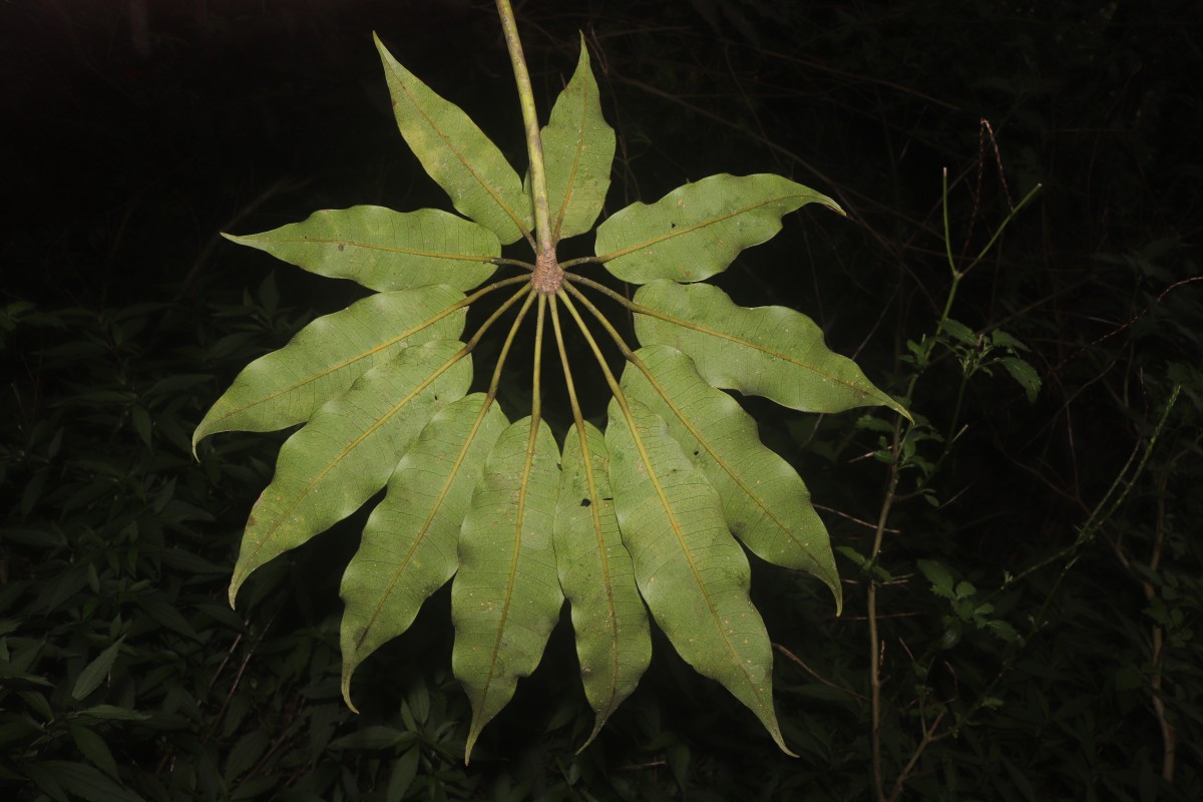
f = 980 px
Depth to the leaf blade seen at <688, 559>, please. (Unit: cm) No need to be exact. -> Estimated at 43 cm.
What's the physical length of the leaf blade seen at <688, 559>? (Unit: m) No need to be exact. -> Around 0.18 m, longest side.
